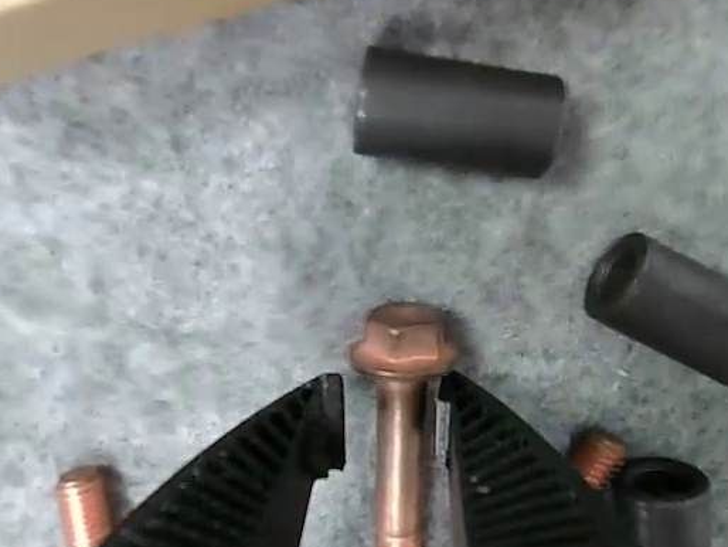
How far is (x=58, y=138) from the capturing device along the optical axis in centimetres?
12.0

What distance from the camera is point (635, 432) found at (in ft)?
0.424

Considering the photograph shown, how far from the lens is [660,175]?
0.120 m

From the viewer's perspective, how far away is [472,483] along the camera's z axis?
0.317 feet

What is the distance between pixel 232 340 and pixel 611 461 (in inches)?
3.07

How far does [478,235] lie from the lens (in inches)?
4.82

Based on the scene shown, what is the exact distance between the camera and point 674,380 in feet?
0.417

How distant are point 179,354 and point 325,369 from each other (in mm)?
29

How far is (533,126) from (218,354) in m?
0.073

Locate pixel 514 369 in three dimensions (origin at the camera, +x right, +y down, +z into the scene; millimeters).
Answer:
(30, 19, 127)

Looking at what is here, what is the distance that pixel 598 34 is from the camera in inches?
4.58

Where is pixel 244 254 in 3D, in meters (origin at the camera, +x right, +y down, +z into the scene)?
(-0.023, -0.004, 0.123)

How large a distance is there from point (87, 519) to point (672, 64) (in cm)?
14.2

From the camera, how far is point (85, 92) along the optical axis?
0.118 m

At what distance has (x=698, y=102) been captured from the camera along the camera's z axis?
0.118 m

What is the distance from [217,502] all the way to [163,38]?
0.080 m

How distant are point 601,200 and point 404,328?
0.044 meters

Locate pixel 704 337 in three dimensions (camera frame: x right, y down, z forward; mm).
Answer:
(60, 11, 113)
